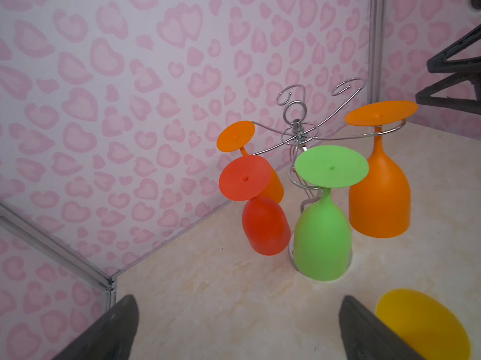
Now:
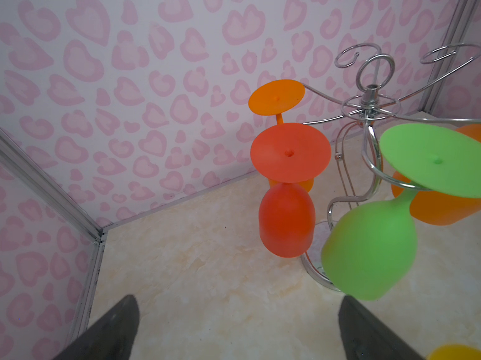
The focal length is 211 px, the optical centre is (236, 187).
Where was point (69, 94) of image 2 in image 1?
[69, 166]
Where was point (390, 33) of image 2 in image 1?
[324, 60]
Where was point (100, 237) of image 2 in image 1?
[111, 286]
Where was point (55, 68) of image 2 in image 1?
[57, 148]
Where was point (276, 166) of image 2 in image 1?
[237, 190]
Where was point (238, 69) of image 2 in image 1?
[207, 114]
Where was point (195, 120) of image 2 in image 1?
[179, 162]
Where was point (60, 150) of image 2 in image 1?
[66, 214]
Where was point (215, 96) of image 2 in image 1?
[192, 139]
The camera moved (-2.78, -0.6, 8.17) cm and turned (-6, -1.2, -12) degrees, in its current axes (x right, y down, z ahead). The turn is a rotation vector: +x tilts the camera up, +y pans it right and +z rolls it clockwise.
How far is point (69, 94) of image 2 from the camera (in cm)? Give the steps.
Match in image 1: (69, 166)
Lens distortion: small, but non-square pixels can throw off triangulation
Depth by eye ≈ 46.7 cm
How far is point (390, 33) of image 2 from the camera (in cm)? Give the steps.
Match in image 1: (324, 60)
Lens distortion: small, but non-square pixels can throw off triangulation
Depth by eye ≈ 57.0 cm
